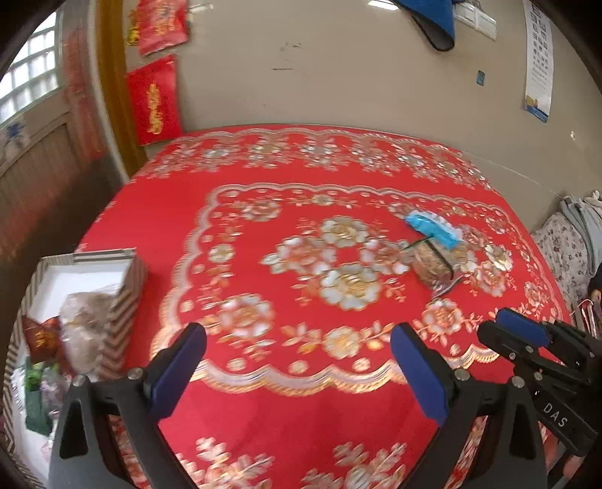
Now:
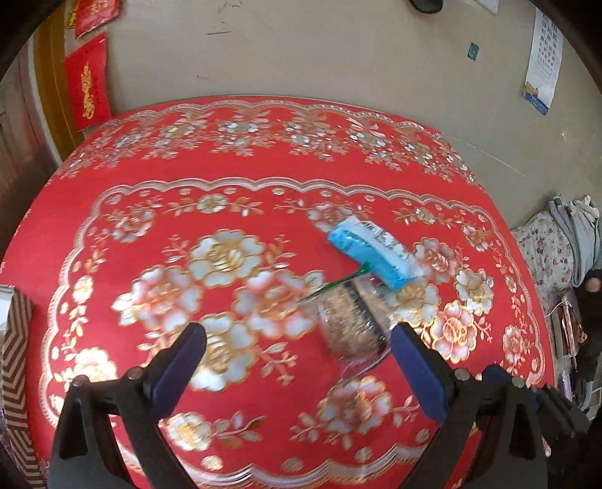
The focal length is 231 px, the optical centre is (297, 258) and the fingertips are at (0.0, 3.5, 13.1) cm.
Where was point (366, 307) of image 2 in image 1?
[440, 254]
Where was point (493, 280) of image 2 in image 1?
[511, 252]
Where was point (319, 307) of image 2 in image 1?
[415, 252]
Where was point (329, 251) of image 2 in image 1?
[407, 228]
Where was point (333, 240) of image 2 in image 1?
[409, 221]
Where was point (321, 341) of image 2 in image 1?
[416, 276]
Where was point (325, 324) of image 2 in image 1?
[420, 261]
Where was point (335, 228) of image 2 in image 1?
[407, 216]
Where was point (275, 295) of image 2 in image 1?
[383, 252]
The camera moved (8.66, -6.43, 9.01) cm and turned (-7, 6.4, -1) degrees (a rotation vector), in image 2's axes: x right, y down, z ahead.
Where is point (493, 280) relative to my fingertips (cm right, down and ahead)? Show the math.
In image 1: (511, 252)
Lens distortion: too large to triangulate
Depth ~ 20.3 cm
Right of the camera ~ 23.6 cm
Down from the camera ~ 2.6 cm
Offset = (right, down, depth) - fingertips = (23.6, 2.6, 20.3) - (0.0, 3.5, 13.1) = (23.6, -0.9, 7.2) cm
Between the fingers? no
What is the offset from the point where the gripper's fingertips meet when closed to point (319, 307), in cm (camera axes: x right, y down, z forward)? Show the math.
In image 1: (415, 252)
Lens distortion: small
Without the rotation = (415, 252) rotated by (7, -6.4, 1) degrees = (385, 226)
Disparity in y = 226 - 307 = -81 px
Pixels from centre = 226 - 258 = -32 px
Depth = (focal length * move down - pixels from centre * move ahead) / disparity = (231 * (-6.43) - (-32) * 9.01) / (-81) = (-1485.33 - (-288.32)) / (-81) = -1197.01 / (-81) = 14.8 cm
Right of the camera = (x - centre x) * depth / focal length = (319 - 297) * 14.8 / 231 = 1.4 cm
Down from the camera = (y - centre y) * depth / focal length = (307 - 258) * 14.8 / 231 = 3.1 cm
Offset = (right, down, depth) - fingertips = (1.4, 3.1, 14.8) - (0.0, 3.5, 13.1) = (1.4, -0.4, 1.7) cm
Between the fingers? no
